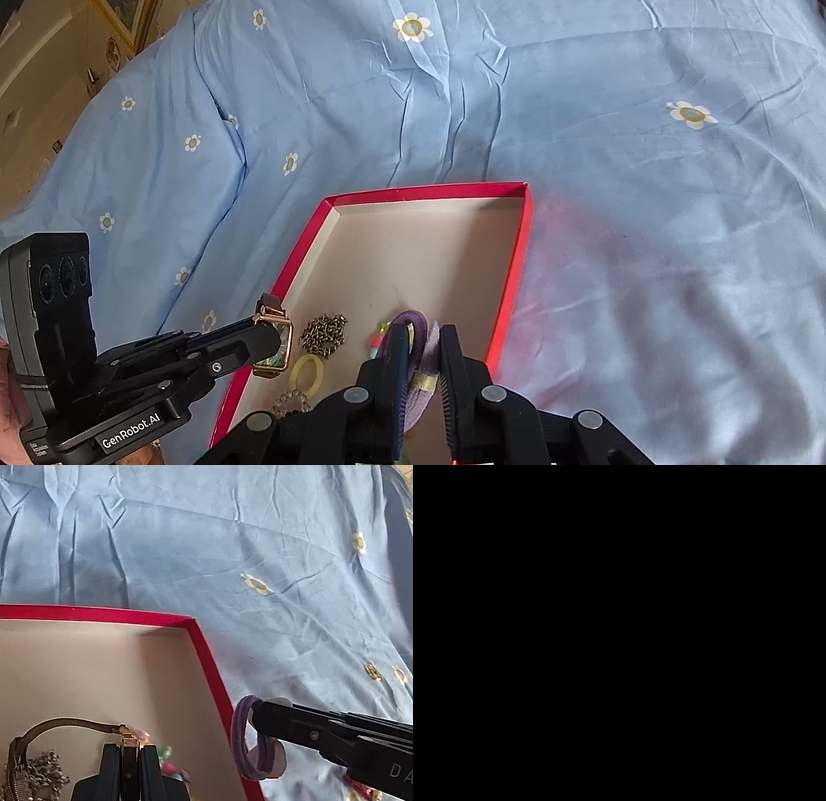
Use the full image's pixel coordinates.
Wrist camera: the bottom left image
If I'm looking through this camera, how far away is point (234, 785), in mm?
210 mm
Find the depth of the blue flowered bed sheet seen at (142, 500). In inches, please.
15.3 in
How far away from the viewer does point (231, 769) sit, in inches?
8.6 in
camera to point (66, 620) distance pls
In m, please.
0.231 m
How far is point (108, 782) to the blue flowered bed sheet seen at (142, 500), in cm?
38.5 cm
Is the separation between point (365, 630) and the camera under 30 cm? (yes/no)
no
